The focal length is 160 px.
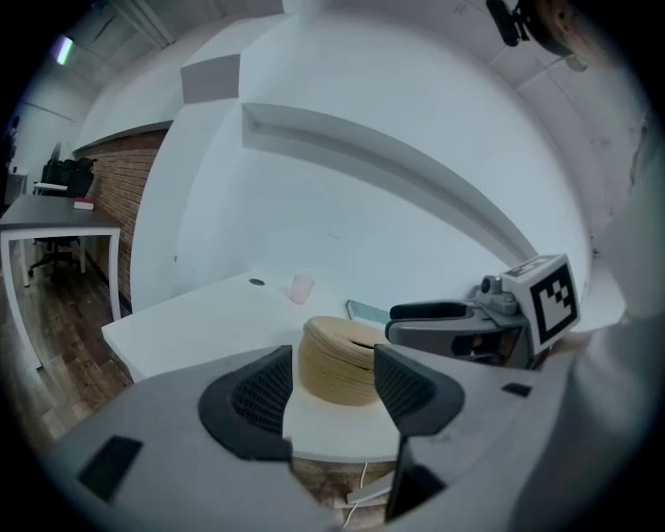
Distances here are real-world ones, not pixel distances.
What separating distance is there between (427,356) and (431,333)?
6.6 centimetres

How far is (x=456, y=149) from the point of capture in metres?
0.479

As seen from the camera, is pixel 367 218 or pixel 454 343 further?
pixel 367 218

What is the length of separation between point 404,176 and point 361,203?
258mm

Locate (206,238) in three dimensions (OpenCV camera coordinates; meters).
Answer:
(-0.602, -0.128, 0.615)

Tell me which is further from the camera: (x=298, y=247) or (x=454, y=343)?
(x=298, y=247)

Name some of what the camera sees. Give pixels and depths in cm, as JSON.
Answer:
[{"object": "box", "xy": [335, 358], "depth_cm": 21.0}]

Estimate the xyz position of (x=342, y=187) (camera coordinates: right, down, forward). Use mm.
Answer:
(37, -343, 645)

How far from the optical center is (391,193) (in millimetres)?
653

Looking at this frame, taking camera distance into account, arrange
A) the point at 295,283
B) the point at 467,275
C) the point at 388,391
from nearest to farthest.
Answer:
the point at 388,391, the point at 295,283, the point at 467,275

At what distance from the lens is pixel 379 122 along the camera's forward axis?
0.462m

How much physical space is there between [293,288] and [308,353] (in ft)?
1.120

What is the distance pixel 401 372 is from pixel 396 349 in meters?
0.019

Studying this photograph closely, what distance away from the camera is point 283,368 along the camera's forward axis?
7.7 cm

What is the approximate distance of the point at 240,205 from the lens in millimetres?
640

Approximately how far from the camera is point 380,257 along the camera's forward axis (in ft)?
2.276

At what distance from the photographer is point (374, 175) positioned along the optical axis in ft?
2.097

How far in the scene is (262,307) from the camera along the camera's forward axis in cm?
43.8
